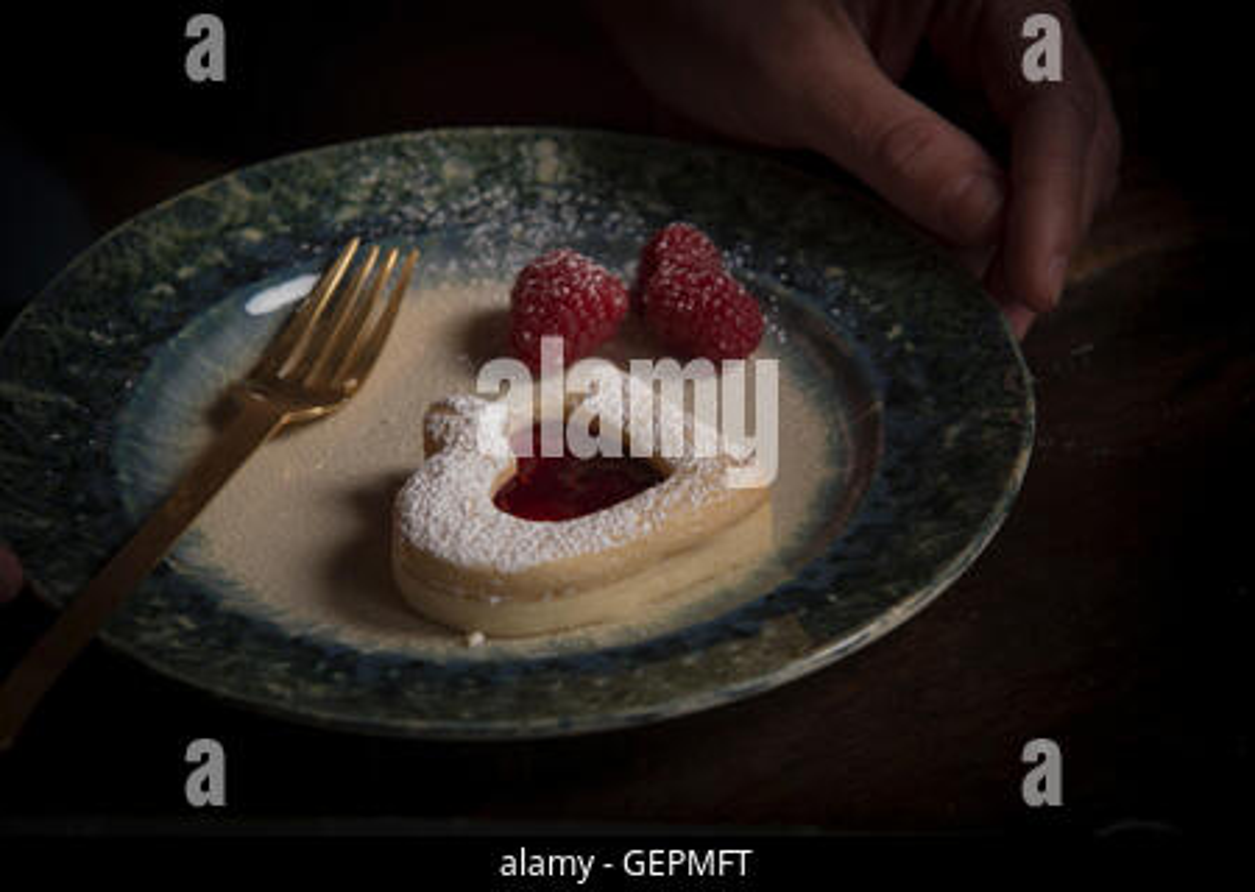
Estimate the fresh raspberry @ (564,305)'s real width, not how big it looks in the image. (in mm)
That'd be about 22 mm.
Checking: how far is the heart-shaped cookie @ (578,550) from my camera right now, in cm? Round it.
The depth is 34 cm.
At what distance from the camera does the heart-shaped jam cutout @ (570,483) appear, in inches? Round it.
About 15 in from the camera.
